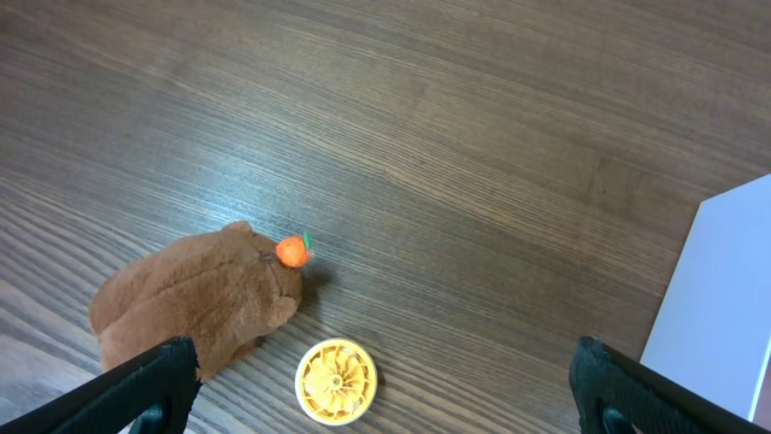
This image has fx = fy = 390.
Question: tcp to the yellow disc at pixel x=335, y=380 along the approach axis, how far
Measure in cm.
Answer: 10.3 cm

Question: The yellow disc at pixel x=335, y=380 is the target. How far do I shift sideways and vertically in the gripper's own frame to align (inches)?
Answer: 1.2 in to the left, 4.9 in down

